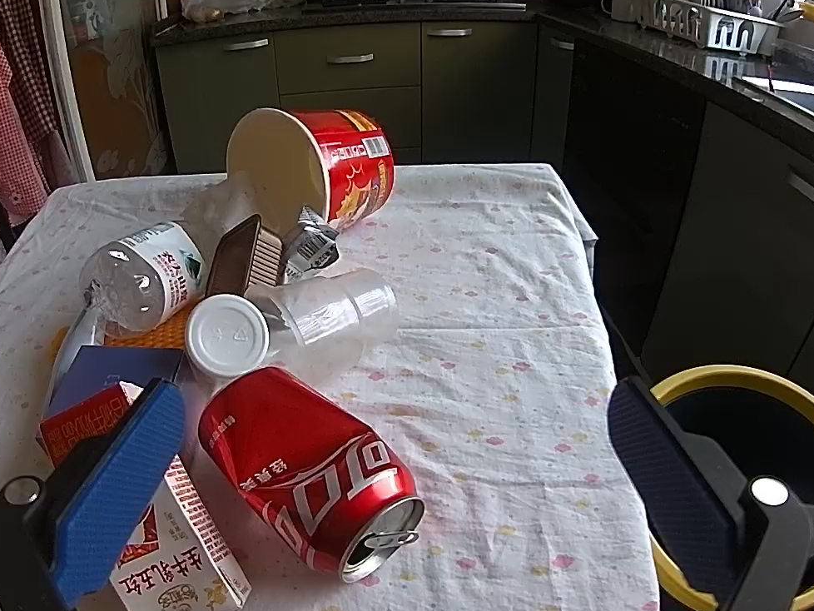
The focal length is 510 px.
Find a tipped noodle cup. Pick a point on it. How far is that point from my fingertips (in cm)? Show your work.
Where the fingertips would meet: pixel (398, 382), depth: about 12.9 cm
Tipped noodle cup: pixel (343, 171), depth: about 40.8 cm
Forward = object depth - fingertip depth = 40.8 - 12.9 = 27.9 cm
Right of the fingertips: about -4.2 cm
Down from the fingertips: about -9.2 cm
Straight-line distance = sqrt(forward^2 + right^2 + down^2) = sqrt(27.9^2 + (-4.2)^2 + (-9.2)^2) = 29.7 cm
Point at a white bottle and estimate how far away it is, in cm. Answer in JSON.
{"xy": [226, 334], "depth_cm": 26.5}
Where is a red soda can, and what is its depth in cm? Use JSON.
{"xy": [310, 471], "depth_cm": 21.2}
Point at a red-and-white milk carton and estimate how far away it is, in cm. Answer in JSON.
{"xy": [185, 563], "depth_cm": 16.7}
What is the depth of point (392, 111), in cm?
164.7
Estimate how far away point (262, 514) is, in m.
0.202
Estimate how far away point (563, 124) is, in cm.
145.8
